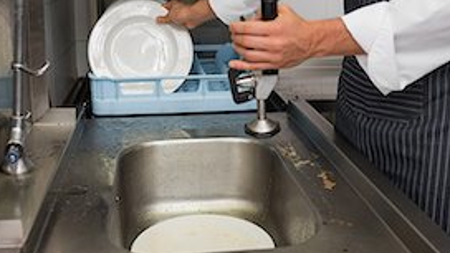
Length of the blue plastic crate seen at (176, 101)?
It's 0.41 metres long.
